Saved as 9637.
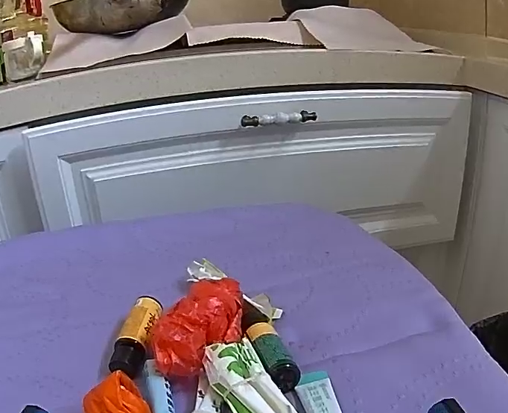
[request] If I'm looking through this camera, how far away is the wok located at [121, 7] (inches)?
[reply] 31.5 in.
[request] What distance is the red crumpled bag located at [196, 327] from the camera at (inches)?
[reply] 11.0 in.
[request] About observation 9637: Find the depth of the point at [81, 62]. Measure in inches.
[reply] 28.9 in.
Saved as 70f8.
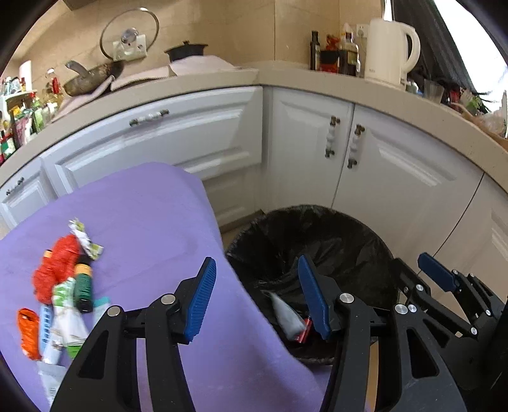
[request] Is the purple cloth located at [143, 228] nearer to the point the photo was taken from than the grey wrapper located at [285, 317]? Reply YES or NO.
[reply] YES.
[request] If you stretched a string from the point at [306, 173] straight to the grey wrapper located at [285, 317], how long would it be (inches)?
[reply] 18.1 in.
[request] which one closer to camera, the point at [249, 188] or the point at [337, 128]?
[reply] The point at [337, 128].
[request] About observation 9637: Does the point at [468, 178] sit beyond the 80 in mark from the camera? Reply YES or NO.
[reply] NO.
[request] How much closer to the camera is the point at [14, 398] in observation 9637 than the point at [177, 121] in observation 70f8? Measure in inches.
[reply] 9.6 in.
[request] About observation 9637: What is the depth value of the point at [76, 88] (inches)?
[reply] 25.7 in.
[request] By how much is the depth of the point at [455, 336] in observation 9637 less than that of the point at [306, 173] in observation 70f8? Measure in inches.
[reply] 12.3 in.
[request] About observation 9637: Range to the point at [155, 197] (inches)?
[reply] 28.0 in.
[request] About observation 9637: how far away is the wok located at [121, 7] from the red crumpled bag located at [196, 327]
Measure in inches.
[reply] 28.8 in.
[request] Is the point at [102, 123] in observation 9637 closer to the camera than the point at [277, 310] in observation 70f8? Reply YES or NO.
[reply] NO.
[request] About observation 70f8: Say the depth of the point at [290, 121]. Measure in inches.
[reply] 22.9 in.
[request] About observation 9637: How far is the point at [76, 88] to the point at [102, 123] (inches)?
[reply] 3.0 in.
